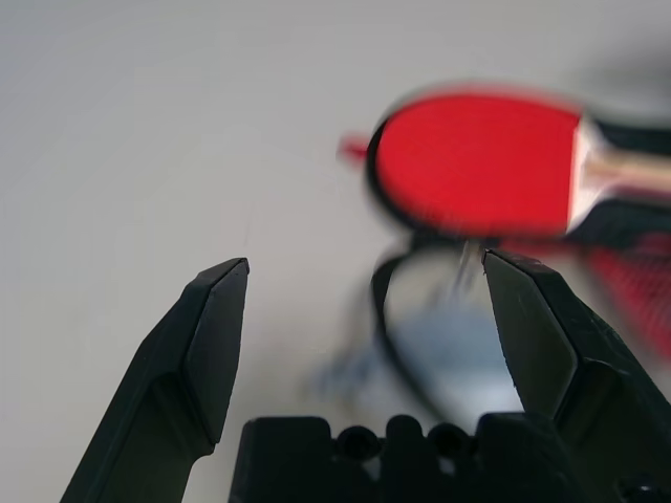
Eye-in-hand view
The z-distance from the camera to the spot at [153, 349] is 8.1 cm.
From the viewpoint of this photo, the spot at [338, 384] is 24.3 cm away.
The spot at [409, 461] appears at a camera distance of 5.7 cm.
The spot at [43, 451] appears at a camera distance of 23.2 cm.
